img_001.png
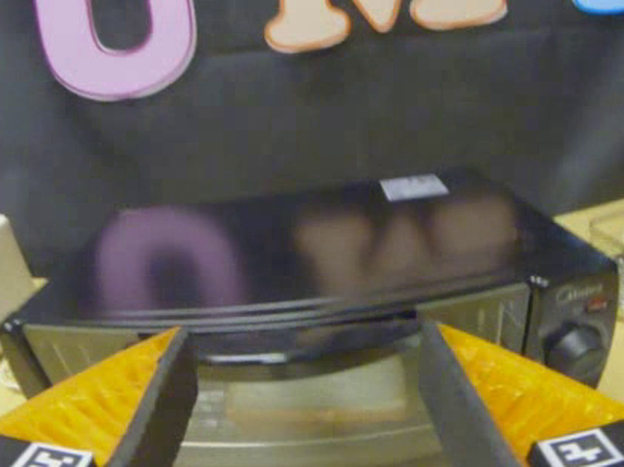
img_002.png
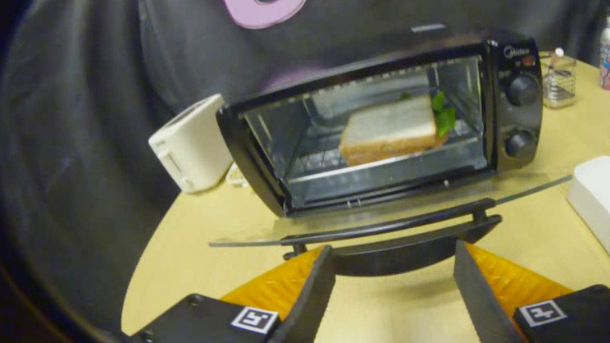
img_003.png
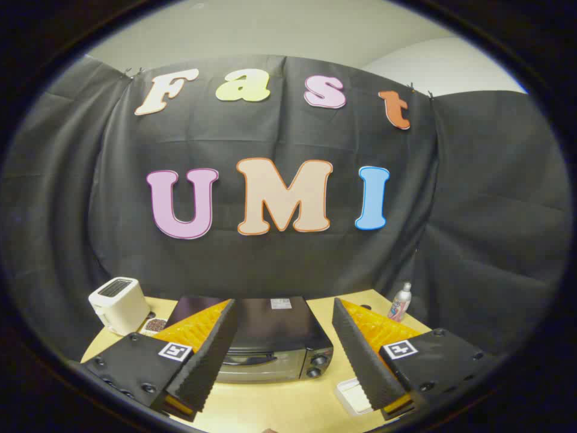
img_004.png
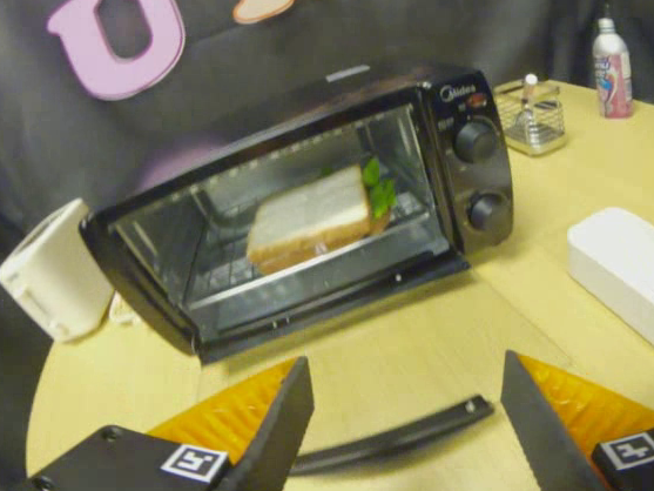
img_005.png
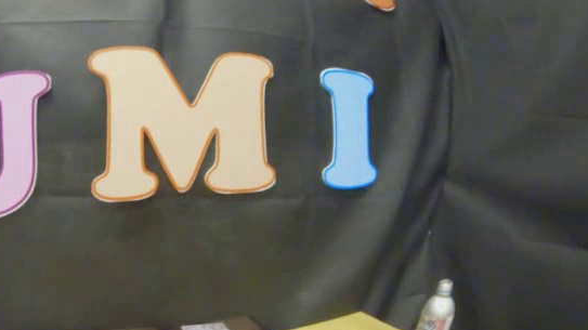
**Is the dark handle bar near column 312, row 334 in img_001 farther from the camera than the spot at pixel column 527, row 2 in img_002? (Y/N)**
N

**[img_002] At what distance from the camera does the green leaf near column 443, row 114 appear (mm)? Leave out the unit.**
278

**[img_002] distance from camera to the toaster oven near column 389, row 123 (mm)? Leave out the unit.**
297

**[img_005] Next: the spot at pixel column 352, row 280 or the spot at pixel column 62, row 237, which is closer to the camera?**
spot at pixel column 62, row 237

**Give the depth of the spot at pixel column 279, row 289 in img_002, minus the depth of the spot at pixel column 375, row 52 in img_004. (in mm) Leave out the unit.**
-539

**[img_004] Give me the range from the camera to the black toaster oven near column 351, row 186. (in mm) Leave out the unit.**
335

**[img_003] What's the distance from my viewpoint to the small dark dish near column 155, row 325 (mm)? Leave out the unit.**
448

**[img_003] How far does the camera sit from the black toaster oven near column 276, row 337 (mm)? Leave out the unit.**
299

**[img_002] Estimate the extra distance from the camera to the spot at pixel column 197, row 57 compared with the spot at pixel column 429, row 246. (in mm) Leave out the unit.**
600

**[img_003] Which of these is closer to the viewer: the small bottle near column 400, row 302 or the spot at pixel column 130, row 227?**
small bottle near column 400, row 302

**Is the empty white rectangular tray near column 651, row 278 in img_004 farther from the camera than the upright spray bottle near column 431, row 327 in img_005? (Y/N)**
N

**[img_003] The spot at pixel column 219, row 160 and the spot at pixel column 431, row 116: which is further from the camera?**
spot at pixel column 431, row 116

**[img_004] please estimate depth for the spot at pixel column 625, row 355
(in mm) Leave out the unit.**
199

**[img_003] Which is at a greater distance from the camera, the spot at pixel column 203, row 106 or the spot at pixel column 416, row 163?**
spot at pixel column 416, row 163

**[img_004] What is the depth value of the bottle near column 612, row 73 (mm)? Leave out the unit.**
418

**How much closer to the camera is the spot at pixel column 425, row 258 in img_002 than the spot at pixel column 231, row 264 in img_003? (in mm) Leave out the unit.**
573

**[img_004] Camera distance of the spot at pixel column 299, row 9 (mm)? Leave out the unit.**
581

